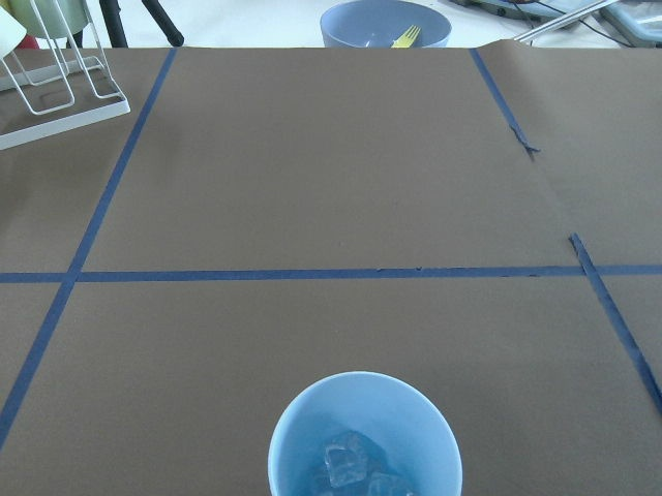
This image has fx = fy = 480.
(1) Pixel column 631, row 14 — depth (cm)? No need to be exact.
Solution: ~94 cm.
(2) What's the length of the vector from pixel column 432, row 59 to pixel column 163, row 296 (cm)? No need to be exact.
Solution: ~47 cm.
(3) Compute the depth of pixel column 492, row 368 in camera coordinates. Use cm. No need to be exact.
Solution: ~31 cm.
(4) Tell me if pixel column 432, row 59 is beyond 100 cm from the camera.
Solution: No.
